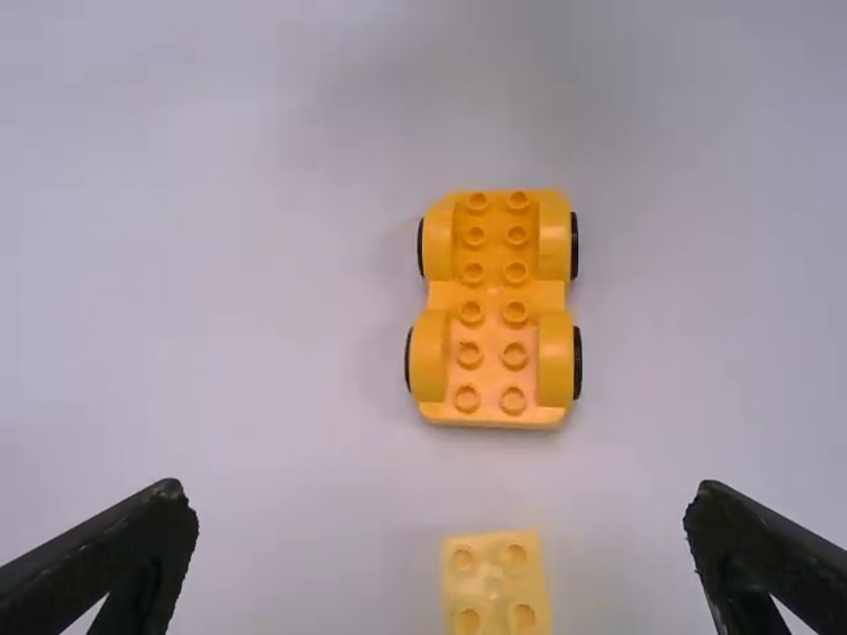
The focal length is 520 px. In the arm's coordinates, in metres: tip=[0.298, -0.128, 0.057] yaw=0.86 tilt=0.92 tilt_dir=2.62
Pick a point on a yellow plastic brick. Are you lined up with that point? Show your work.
Yellow plastic brick: pixel (495, 594)
Spot straight below the gripper: (495, 531)
Offset right in the picture: about -0.001 m
Offset up in the picture: about -0.018 m
Picture right, in the arm's axes = (cos(yaw), sin(yaw)) = (cos(0.86), sin(0.86)) = (0.652, 0.758)
Picture up, in the arm's axes = (-sin(yaw), cos(yaw)) = (-0.758, 0.652)
Move = offset right * picture right + offset up * picture up = -0.001 * (0.652, 0.758) + (-0.018) * (-0.758, 0.652) = (0.013, -0.012) m
Goal = tip + move = (0.298, -0.128) + (0.013, -0.012) = (0.311, -0.140) m
Distance to move = sqrt(0.013^2 + (-0.012)^2) = 0.018 m
Lined up (within 0.02 m)? 0.018 < 0.02, so yes
